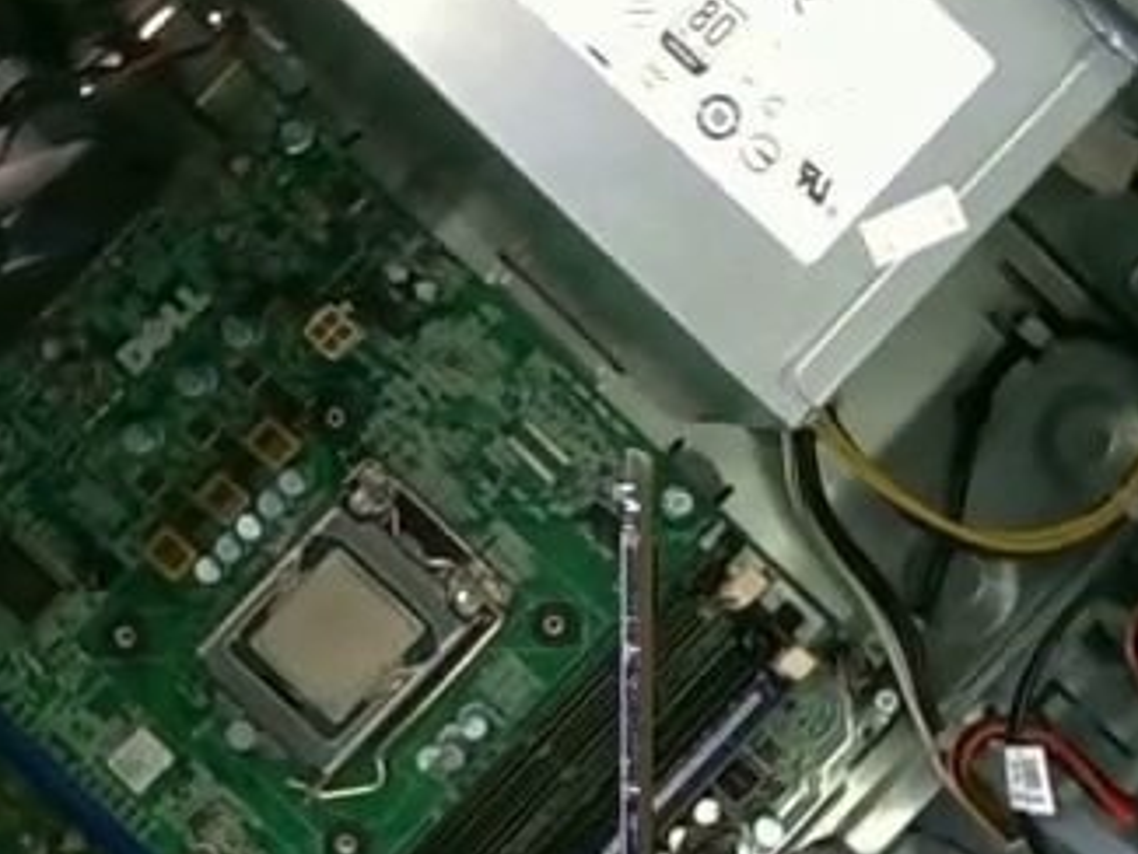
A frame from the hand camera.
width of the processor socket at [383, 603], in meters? 0.066 meters
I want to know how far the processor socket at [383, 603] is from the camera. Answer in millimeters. 339 millimeters
